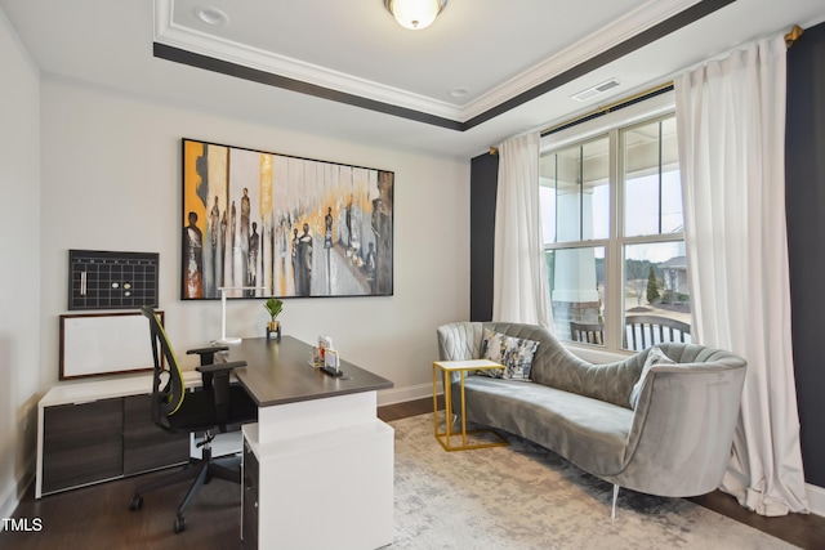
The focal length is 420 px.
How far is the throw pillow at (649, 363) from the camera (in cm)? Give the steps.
Endpoints: (671, 358), (630, 407)
Actual size ≈ 39.4 cm
Size in the image = √((671 - 630)² + (407 - 358)²) = 64 px
Depth = focal length × actual size / size in the image = 420 × 39.4 / 64 = 258.6 cm
